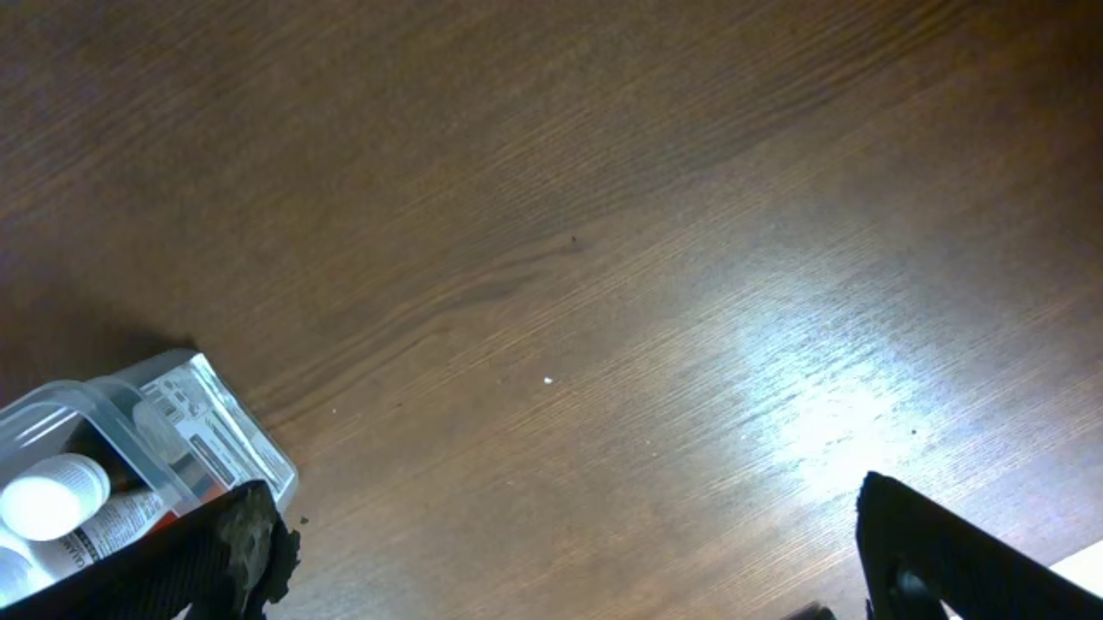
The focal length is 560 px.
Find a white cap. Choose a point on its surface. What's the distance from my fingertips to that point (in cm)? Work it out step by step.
Where the fingertips would meet: pixel (545, 513), depth ≈ 9.5 cm
White cap: pixel (56, 493), depth ≈ 22.1 cm
Forward = object depth - fingertip depth = 22.1 - 9.5 = 12.6 cm
Right of the fingertips ≈ -19.5 cm
Down from the fingertips ≈ 3.9 cm
Distance = √(forward² + right² + down²) = √(12.6² + (-19.5)² + 3.9²) = 23.5 cm
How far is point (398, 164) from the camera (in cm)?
31.1
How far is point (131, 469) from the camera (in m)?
0.245
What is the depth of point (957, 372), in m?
0.362
